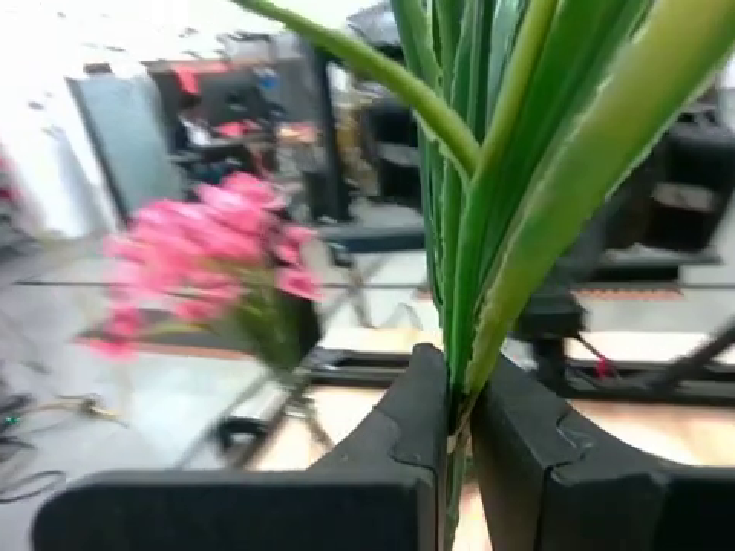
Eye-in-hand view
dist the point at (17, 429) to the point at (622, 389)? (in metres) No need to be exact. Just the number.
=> 2.8
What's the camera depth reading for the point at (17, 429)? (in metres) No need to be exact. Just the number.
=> 2.5
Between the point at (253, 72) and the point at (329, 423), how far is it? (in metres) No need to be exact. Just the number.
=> 4.0
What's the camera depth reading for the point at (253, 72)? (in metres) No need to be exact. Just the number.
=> 4.2
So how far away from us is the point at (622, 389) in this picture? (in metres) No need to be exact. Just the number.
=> 0.6
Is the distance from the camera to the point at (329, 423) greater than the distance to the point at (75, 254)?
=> no
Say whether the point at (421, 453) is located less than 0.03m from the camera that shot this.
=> no
